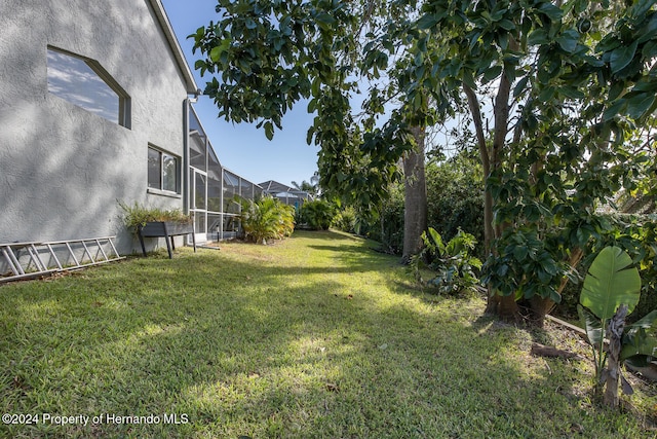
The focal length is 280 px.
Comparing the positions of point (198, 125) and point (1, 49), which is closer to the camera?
point (1, 49)

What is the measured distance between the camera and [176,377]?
2.21m

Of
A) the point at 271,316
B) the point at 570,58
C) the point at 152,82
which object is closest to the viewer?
the point at 570,58

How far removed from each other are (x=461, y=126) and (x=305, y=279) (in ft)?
14.8

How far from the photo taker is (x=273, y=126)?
2170 mm

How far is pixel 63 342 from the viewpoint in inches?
96.7

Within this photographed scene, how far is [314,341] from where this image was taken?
3.04 metres

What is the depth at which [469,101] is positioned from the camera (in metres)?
3.80

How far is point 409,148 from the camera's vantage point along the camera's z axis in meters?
2.22

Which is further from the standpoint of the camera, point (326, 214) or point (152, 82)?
point (326, 214)

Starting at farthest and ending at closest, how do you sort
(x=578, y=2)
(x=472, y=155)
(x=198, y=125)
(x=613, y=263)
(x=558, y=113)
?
(x=198, y=125)
(x=472, y=155)
(x=558, y=113)
(x=613, y=263)
(x=578, y=2)

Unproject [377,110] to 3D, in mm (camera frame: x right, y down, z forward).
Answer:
(567, -1264, 3283)

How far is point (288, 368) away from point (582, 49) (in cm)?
286

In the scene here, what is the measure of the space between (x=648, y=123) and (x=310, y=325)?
14.6ft

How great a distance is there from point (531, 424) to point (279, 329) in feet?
7.81

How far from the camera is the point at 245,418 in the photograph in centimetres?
188

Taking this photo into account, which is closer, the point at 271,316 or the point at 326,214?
the point at 271,316

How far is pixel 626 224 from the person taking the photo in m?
2.98

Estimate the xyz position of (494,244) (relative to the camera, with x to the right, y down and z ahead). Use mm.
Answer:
(1600, 238, 2727)

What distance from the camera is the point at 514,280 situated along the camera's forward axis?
2.44 metres

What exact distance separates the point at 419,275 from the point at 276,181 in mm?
20122

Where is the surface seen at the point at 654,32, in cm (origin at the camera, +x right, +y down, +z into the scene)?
(123, -71, 107)

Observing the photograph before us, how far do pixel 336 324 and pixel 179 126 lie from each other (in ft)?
25.1
